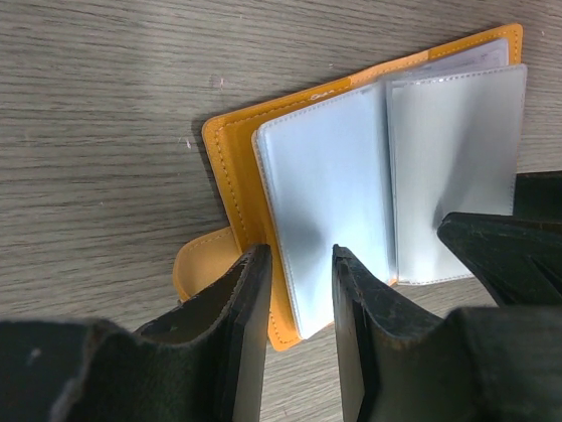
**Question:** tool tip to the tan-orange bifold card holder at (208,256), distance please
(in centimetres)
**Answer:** About 3 cm

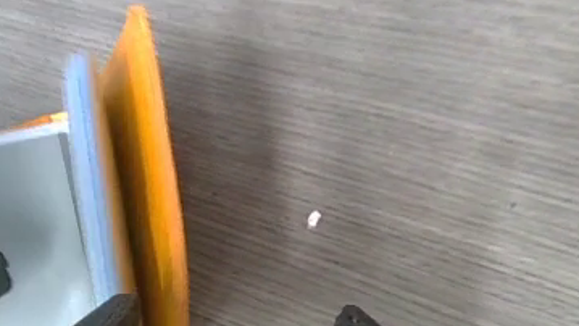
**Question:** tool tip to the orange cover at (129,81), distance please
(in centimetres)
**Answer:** About 6 cm

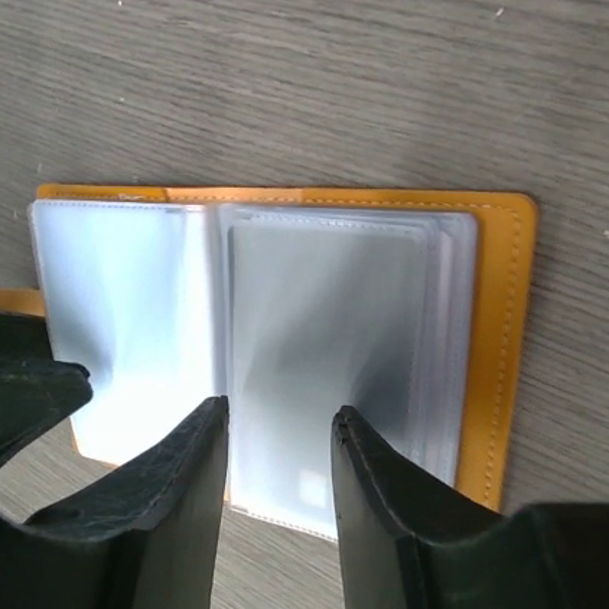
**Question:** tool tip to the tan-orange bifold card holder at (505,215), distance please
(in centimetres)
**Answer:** About 7 cm

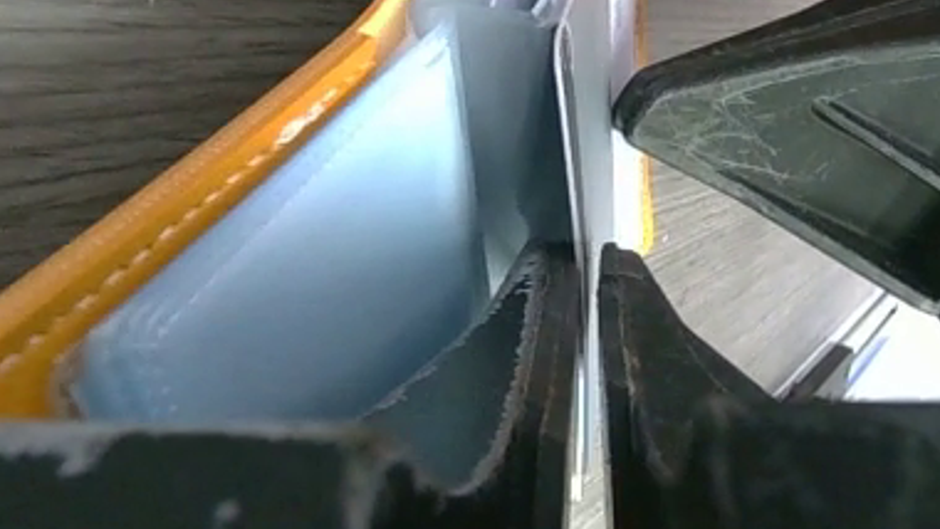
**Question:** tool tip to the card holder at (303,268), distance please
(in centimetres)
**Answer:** About 5 cm

